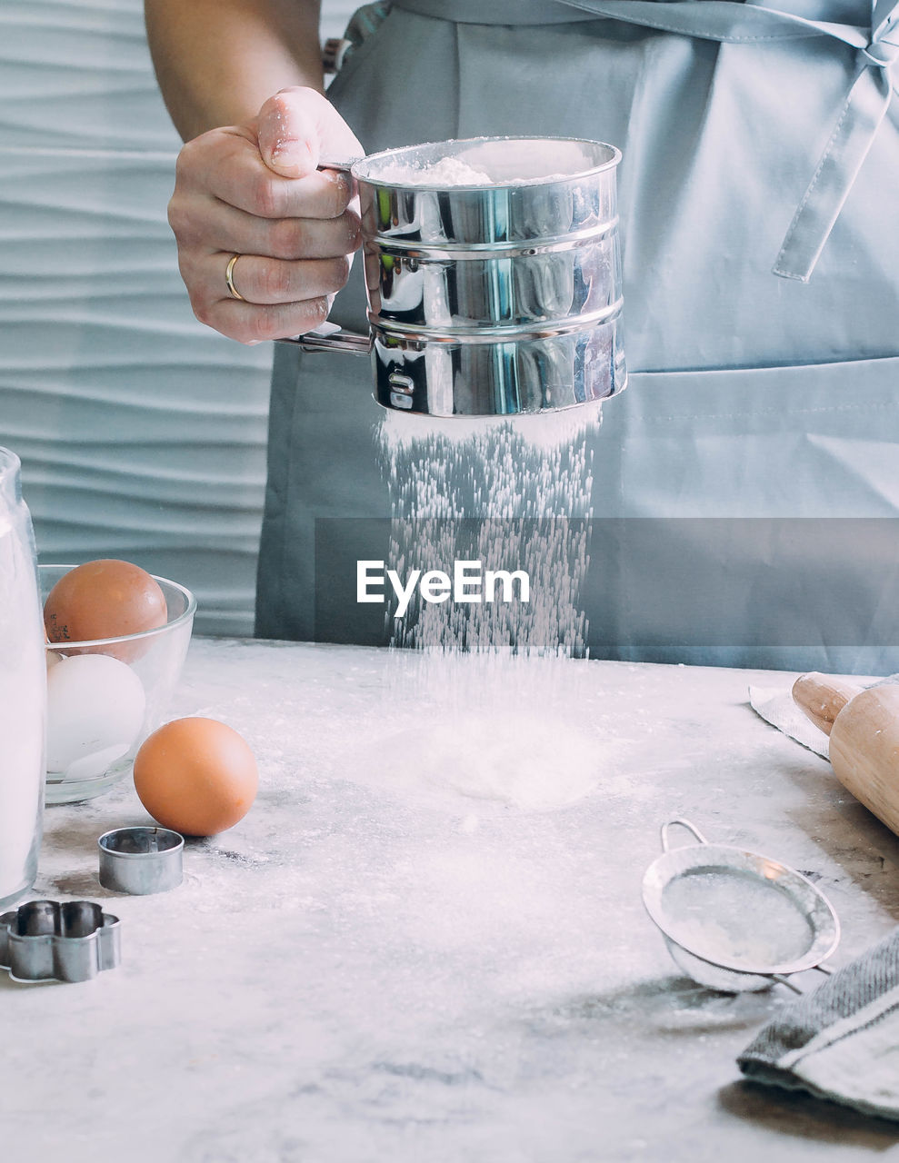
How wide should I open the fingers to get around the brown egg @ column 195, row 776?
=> 1.8 inches
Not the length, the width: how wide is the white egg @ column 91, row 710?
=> 1.6 inches
